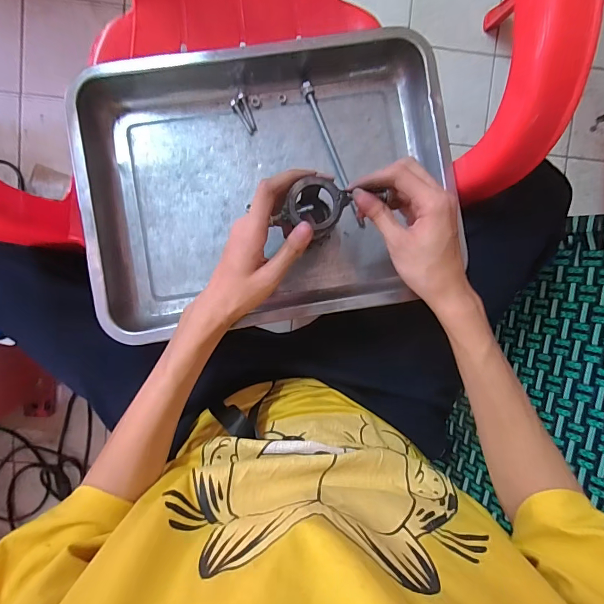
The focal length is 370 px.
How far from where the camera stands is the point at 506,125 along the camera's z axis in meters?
0.32

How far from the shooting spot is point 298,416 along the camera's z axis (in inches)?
16.90

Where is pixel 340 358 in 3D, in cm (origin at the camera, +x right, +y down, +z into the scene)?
(4.9, 7.1, 47.5)

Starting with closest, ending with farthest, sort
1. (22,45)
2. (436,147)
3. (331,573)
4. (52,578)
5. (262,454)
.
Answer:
(331,573)
(52,578)
(262,454)
(436,147)
(22,45)

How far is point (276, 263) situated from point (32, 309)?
1.011 ft

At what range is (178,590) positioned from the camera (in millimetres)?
233

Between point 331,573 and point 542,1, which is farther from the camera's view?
point 542,1

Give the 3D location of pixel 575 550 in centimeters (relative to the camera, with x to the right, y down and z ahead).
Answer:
(20.8, 18.9, 28.4)

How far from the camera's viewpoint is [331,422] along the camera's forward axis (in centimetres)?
42.3

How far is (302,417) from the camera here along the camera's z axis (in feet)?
1.41

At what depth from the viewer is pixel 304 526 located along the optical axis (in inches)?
9.14

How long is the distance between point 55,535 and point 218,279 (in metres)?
0.24

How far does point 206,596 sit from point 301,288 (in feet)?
0.95

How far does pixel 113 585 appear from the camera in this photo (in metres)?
0.23

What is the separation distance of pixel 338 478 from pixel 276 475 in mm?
62

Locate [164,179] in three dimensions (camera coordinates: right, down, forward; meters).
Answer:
(-0.159, -0.142, 0.431)

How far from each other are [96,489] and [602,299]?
2.114 feet

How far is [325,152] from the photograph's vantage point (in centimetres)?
43.6

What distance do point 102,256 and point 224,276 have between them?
0.15 meters

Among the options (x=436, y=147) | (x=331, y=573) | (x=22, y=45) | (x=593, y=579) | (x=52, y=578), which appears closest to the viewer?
(x=331, y=573)

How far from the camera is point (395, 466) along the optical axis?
1.273 feet

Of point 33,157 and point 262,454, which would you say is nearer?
point 262,454

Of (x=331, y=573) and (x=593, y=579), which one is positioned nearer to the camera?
(x=331, y=573)
